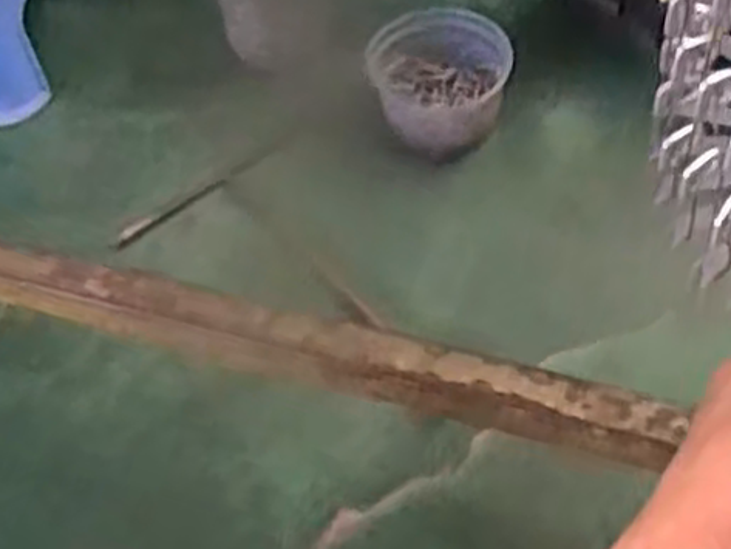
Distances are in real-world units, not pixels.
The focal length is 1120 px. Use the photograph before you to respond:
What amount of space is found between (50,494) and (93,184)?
264 mm

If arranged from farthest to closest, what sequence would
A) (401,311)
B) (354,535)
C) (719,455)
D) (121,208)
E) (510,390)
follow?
(121,208), (401,311), (354,535), (510,390), (719,455)

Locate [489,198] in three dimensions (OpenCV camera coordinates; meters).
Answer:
(0.100, -0.061, 0.891)

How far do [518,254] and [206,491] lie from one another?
0.911 ft

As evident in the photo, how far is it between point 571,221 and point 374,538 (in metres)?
0.276

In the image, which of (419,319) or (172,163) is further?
(172,163)

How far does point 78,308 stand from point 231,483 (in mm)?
166

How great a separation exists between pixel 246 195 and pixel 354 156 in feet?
0.324

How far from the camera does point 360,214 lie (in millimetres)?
914

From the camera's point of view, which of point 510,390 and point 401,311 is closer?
point 510,390

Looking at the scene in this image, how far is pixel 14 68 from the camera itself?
3.198 feet

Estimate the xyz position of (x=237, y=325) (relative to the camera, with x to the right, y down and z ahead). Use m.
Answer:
(-0.073, 0.029, 0.660)

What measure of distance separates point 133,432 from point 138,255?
0.148 meters

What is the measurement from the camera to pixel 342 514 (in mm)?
750

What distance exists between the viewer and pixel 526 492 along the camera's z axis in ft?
2.412

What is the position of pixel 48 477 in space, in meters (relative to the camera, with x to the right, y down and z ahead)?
(-0.210, 0.134, 0.790)

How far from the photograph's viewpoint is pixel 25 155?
39.03 inches

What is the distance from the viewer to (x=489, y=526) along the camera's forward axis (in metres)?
0.732

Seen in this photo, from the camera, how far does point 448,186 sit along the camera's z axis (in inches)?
35.95

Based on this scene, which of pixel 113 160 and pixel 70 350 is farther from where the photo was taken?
pixel 113 160

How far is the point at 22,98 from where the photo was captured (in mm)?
992

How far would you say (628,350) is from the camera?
0.765 m

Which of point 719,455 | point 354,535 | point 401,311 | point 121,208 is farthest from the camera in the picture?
point 121,208
